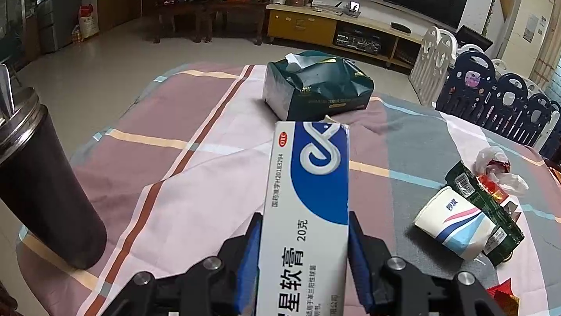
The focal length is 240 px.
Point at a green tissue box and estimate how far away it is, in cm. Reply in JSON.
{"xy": [311, 84], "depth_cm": 31.4}
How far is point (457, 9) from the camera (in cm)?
182.1
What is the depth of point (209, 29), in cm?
198.6
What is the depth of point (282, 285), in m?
0.089
